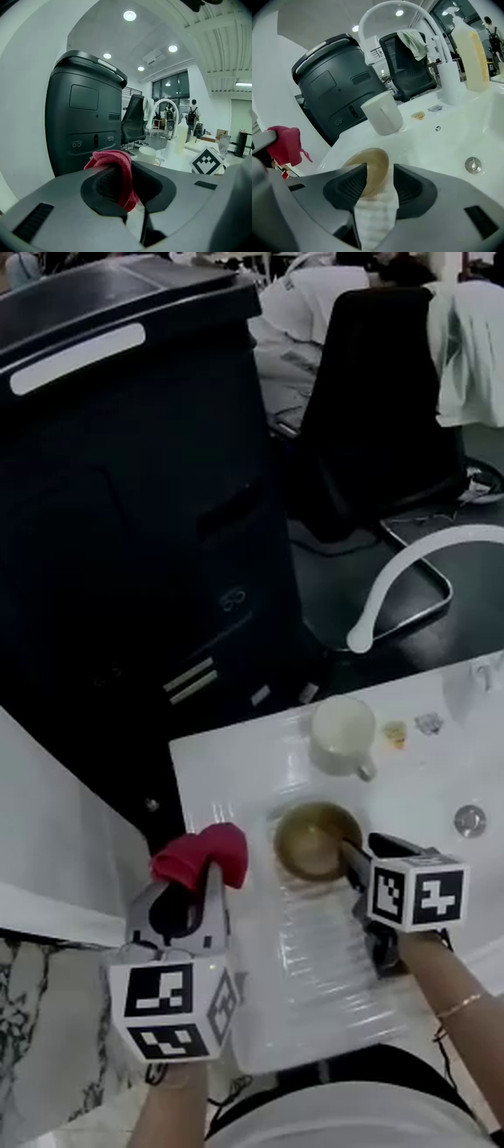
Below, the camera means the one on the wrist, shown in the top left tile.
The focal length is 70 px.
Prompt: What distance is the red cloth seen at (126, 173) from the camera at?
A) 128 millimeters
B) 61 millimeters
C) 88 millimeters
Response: C) 88 millimeters

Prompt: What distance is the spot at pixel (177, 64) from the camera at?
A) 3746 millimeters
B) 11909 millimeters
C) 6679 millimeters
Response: A) 3746 millimeters

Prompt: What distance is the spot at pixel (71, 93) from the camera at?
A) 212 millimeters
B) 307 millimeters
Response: B) 307 millimeters

